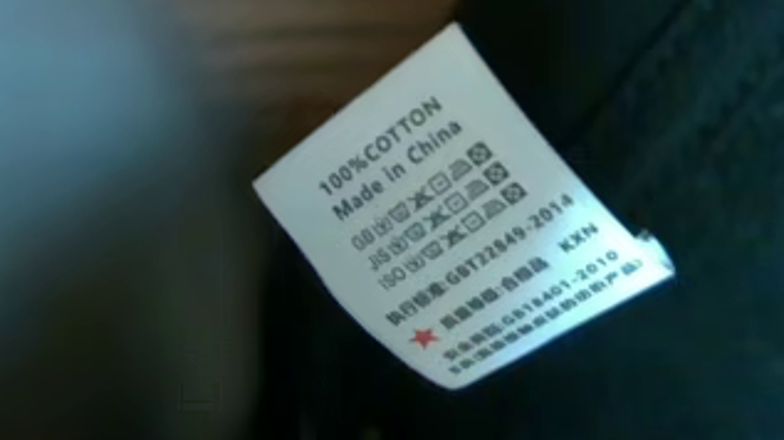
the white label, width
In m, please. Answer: 0.031 meters
